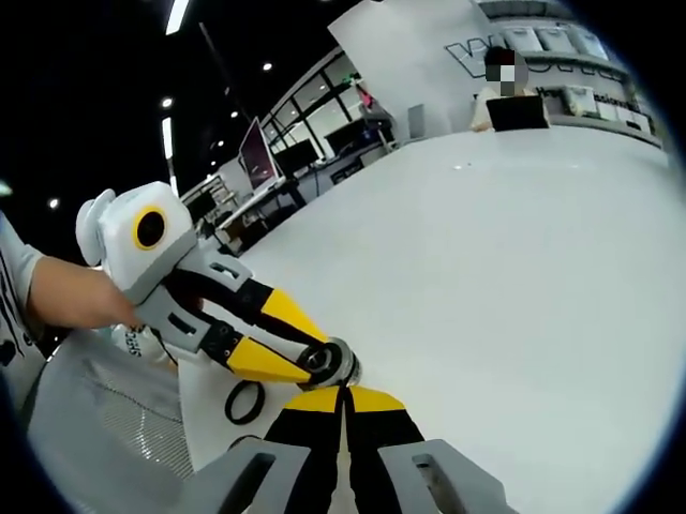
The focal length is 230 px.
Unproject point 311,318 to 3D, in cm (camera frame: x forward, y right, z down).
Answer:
(20.5, -3.1, 4.2)

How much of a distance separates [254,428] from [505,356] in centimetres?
17.0

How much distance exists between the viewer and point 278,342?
7.81 inches

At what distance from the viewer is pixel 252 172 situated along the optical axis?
0.799m

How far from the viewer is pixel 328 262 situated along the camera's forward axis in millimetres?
282

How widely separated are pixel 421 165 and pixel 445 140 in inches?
15.14

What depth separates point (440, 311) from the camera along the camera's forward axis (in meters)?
0.146

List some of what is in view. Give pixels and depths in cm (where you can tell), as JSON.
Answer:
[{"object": "small metal wheel", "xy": [333, 363], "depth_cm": 12.6}, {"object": "loose black rubber ring", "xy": [243, 403]}]

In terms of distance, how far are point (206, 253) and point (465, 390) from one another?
0.641 ft

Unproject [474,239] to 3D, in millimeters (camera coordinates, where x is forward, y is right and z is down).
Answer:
(187, 121, -32)

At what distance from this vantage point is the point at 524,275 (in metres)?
0.127

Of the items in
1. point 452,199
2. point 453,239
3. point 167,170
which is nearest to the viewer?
point 453,239

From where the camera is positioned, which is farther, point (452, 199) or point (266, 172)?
point (266, 172)

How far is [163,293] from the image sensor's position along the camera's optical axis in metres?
0.120

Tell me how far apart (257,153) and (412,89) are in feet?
6.235

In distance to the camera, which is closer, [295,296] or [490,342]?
[490,342]

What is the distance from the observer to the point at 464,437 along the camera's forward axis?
74 millimetres

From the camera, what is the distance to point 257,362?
11.5cm
